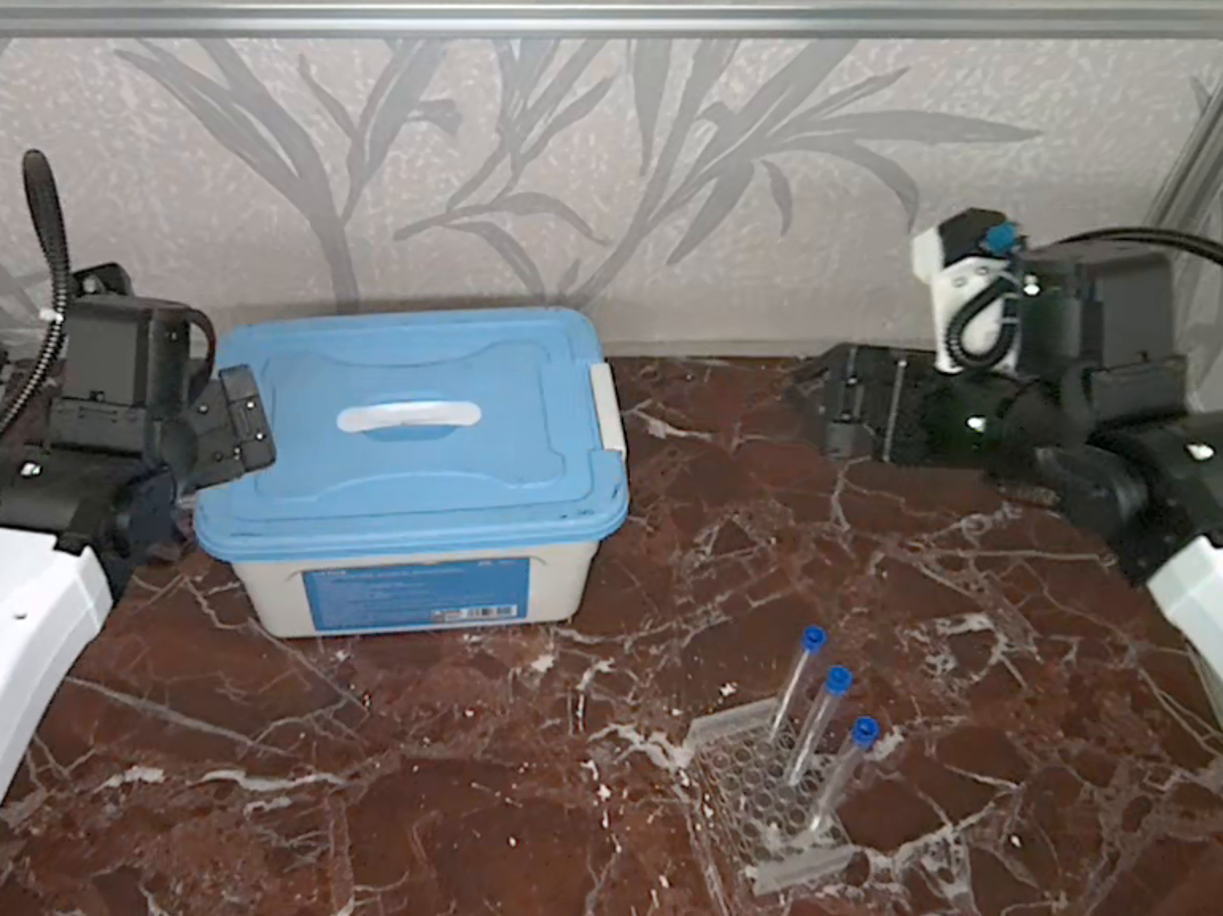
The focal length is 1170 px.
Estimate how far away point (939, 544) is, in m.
1.087
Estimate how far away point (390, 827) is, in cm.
91.3
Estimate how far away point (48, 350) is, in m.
0.603
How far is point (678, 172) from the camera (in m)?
1.117
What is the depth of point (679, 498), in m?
1.121
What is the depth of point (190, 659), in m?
1.011
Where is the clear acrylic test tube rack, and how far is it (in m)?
(791, 835), 0.899 m
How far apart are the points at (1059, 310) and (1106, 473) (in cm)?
9.2
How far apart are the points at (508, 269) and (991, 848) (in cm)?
68.6
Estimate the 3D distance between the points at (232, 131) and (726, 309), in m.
0.533
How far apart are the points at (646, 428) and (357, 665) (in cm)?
38.3
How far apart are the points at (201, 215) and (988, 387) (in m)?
0.783
